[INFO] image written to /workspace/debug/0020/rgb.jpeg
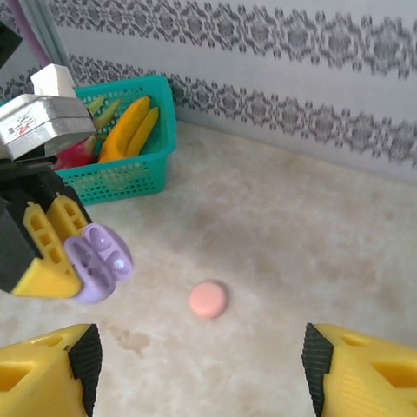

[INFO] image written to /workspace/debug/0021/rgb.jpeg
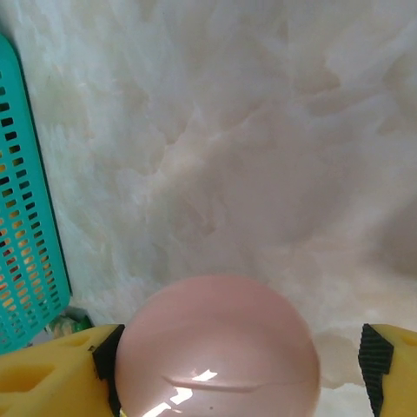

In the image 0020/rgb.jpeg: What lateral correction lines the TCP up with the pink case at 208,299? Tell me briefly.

Close to 1.0 cm right.

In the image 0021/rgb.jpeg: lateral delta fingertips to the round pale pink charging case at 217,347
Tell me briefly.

About 0.7 cm left.

